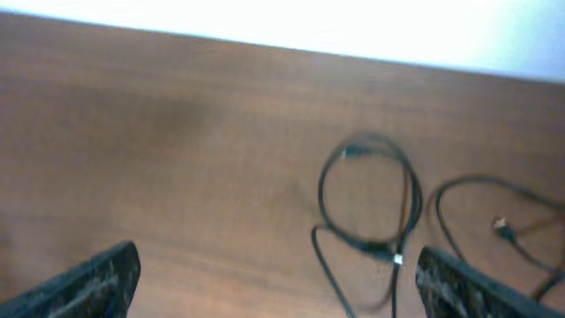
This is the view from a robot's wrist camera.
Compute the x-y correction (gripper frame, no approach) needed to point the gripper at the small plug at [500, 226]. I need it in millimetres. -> right: 305, down: 180
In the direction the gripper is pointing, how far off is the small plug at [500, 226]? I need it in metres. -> 0.250
